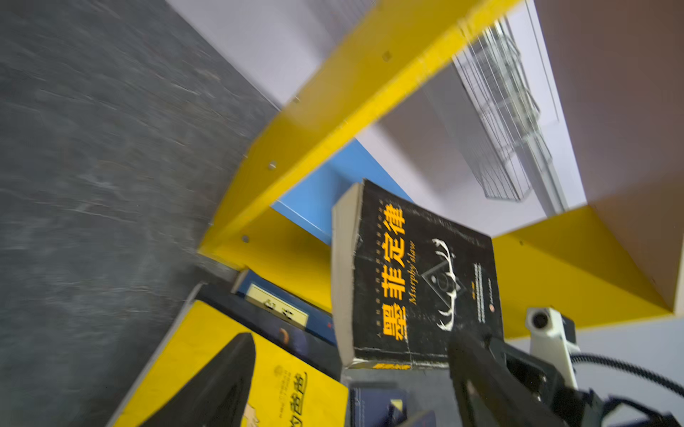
Question: Tell me the distance between the camera and pixel (573,299). In cm, please. Reply in plain English.
Answer: The photo places pixel (573,299) at a depth of 40.6 cm.

Question: please estimate depth for pixel (366,331)
In cm, please. Reply in plain English.
Answer: Pixel (366,331) is at a depth of 18.1 cm.

Question: Quick one: depth of pixel (502,108), in cm? Reply in plain English.
Answer: The distance between the lens and pixel (502,108) is 49.3 cm.

Question: What's the depth of pixel (106,160) in this frame, in cm? Reply in plain English.
Answer: Along the camera's viewing axis, pixel (106,160) is 24.8 cm out.

